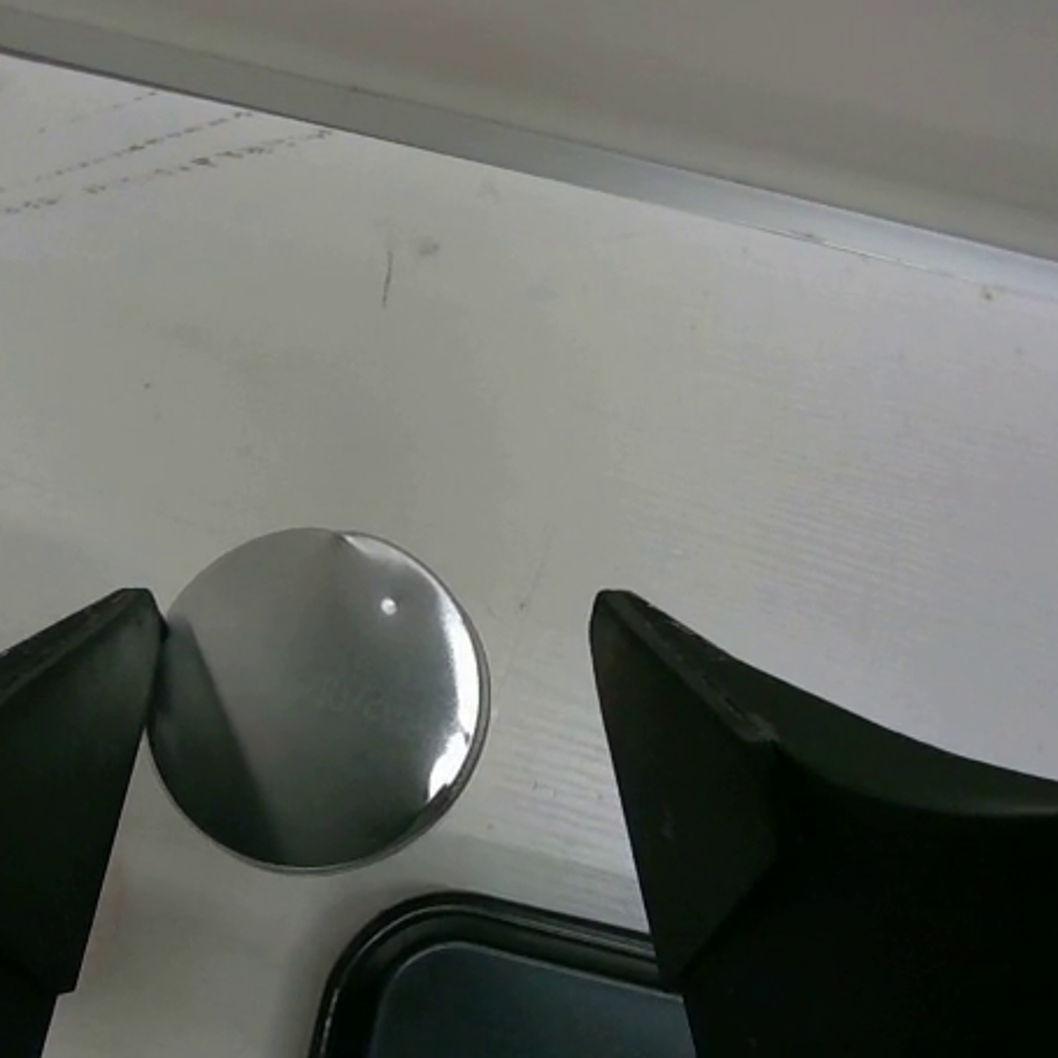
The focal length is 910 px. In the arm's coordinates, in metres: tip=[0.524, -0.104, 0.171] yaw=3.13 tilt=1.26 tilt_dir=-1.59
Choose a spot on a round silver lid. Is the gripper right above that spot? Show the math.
Round silver lid: pixel (319, 698)
Where the gripper would land: (370, 616)
Offset right in the picture ≈ -0.008 m
Offset up in the picture ≈ -0.013 m
Picture right, in the arm's axes = (cos(yaw), sin(yaw)) = (cos(3.13), sin(3.13)) = (-1.000, 0.012)
Picture up, in the arm's axes = (-sin(yaw), cos(yaw)) = (-0.012, -1.000)
Move = offset right · picture right + offset up · picture up = -0.008 · (-1.000, 0.012) + (-0.013) · (-0.012, -1.000) = (0.008, 0.013) m
Target = tip + move = (0.524, -0.104) + (0.008, 0.013) = (0.532, -0.091) m
Length of the move = √(0.008² + 0.013²) = 0.015 m
Lined up (within 0.02 m)? 0.015 < 0.02, so yes
